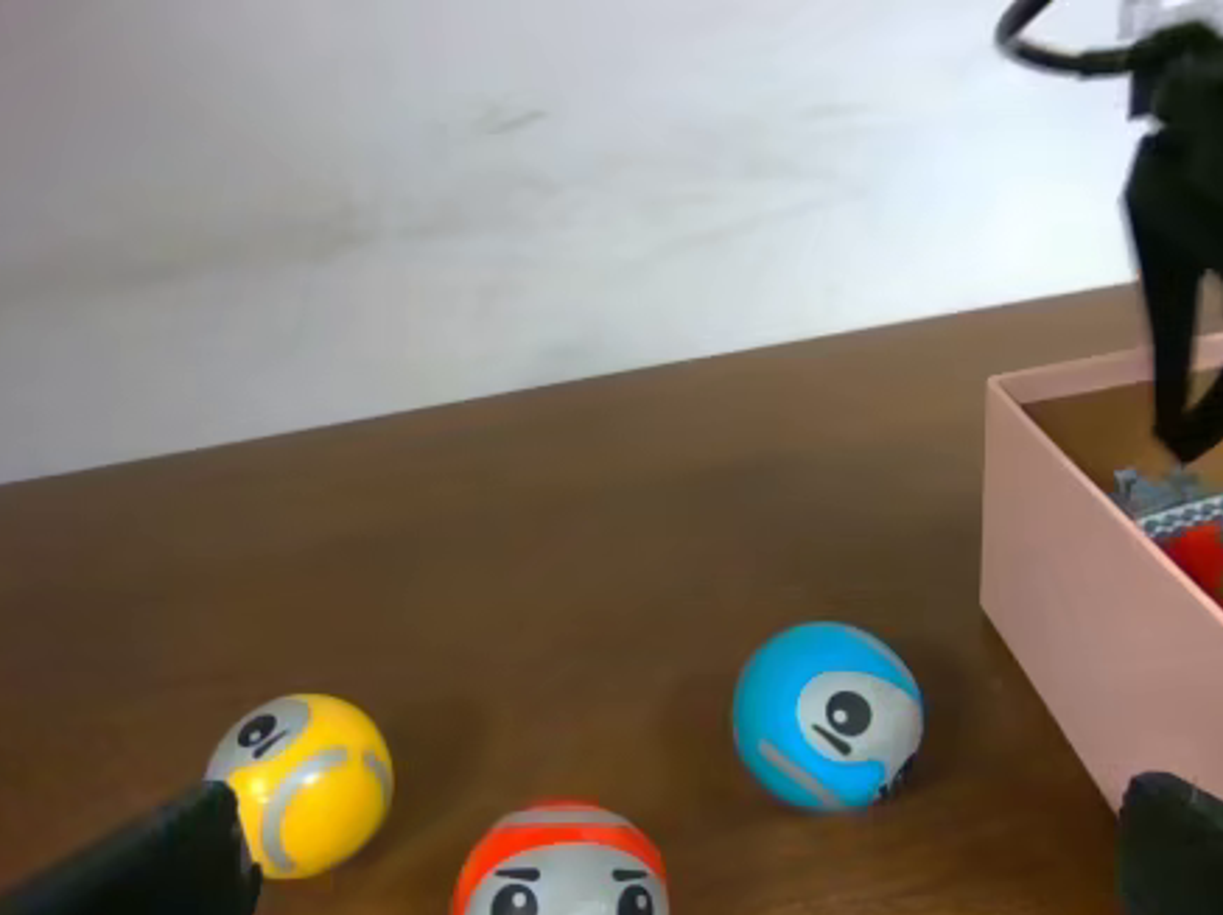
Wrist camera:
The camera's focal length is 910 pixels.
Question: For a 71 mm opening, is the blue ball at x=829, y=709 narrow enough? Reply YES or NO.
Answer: YES

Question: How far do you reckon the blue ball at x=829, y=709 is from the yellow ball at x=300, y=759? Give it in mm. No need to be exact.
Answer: 161

